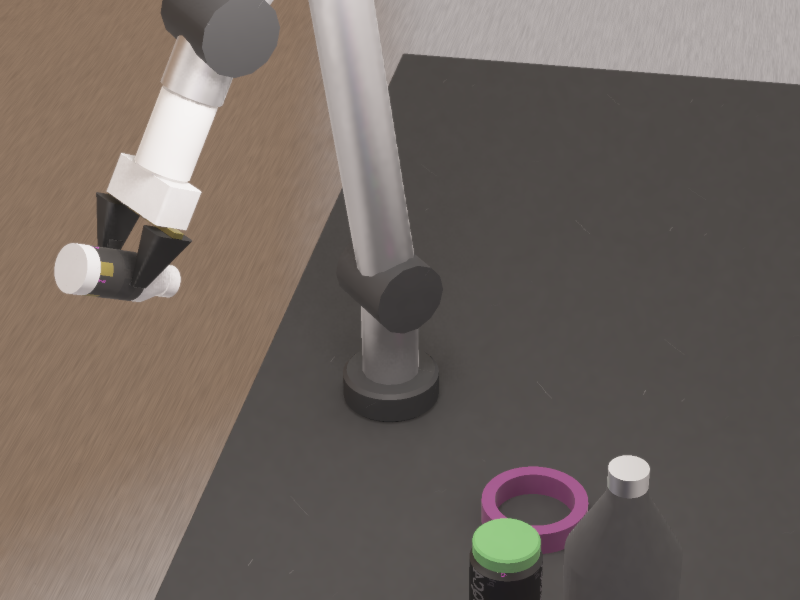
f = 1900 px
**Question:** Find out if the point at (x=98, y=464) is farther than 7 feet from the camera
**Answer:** Yes

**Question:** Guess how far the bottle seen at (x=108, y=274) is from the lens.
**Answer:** ~5.5 feet

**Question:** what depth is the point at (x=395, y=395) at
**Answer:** ~6.3 feet

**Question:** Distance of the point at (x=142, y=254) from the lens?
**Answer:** ~5.5 feet

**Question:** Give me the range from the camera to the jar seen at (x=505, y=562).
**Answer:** ~5.3 feet

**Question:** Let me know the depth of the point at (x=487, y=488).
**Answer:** ~6.0 feet

